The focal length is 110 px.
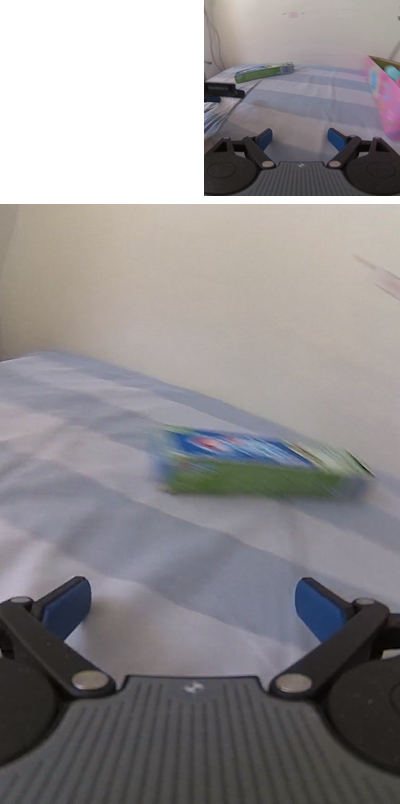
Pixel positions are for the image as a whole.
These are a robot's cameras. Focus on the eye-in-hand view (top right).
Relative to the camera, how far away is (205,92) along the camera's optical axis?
0.150m

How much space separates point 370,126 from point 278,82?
230 millimetres

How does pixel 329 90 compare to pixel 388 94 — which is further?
pixel 329 90

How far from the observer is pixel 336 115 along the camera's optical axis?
6.85 inches

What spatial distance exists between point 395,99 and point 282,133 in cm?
17.3

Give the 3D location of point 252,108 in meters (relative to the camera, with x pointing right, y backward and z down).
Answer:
(-0.095, -0.202, 0.020)

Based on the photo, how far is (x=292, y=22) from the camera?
374 mm

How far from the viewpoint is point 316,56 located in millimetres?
428

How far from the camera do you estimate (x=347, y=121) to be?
6.31 inches

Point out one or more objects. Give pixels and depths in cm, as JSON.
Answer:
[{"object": "pink biscuit tin", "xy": [393, 97], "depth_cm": 13.1}]

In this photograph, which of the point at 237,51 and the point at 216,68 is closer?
the point at 237,51

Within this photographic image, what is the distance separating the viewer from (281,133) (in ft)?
0.497

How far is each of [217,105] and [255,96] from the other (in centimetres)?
10.4

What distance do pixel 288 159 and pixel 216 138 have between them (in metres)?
0.129

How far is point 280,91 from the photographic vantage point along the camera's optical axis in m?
0.246

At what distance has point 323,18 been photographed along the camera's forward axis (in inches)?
13.12

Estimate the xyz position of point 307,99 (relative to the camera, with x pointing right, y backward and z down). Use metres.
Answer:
(0.011, -0.215, 0.002)

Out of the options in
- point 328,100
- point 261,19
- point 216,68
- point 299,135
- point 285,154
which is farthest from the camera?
point 216,68
